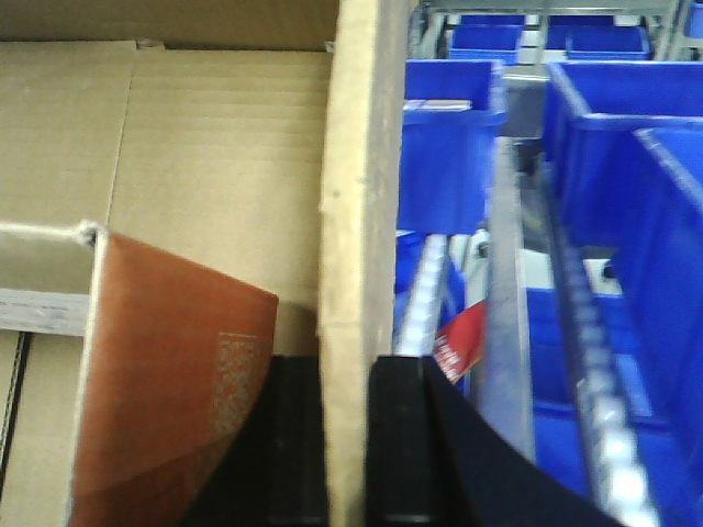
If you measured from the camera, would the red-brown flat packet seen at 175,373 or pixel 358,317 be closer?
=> Pixel 358,317
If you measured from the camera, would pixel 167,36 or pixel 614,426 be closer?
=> Pixel 167,36
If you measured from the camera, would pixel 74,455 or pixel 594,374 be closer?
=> Pixel 74,455
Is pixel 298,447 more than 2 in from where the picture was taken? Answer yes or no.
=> Yes
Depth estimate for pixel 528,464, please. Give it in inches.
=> 3.0 in
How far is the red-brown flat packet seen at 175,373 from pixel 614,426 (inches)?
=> 15.5 in
